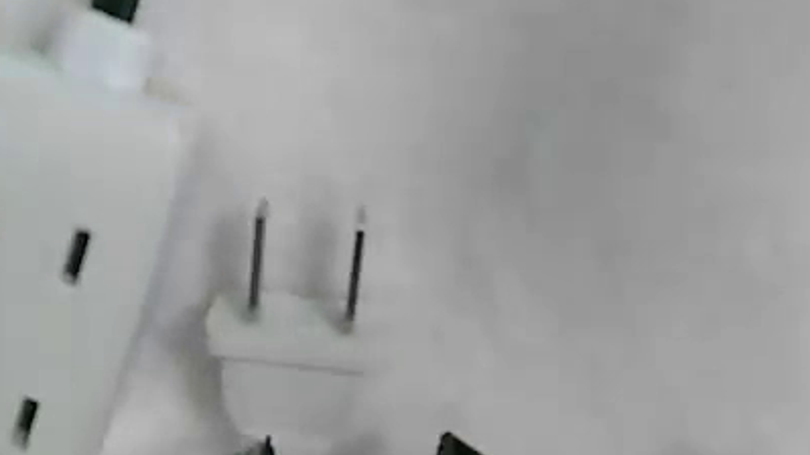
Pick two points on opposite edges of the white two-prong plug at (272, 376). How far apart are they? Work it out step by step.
Real size ≈ 2.0 cm
Opposite edges: (222, 376), (360, 376)
Size in the image = 360 - 222 = 138 px
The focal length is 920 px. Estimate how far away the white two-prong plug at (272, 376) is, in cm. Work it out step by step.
Depth = focal length * real size / size in the image = 920 * 2.0 / 138 = 13.3 cm
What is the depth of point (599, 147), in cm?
12.2
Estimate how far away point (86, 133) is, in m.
0.116
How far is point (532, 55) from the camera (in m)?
0.117
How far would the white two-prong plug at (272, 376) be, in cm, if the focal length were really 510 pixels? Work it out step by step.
Depth = focal length * real size / size in the image = 510 * 2.0 / 138 = 7.4 cm
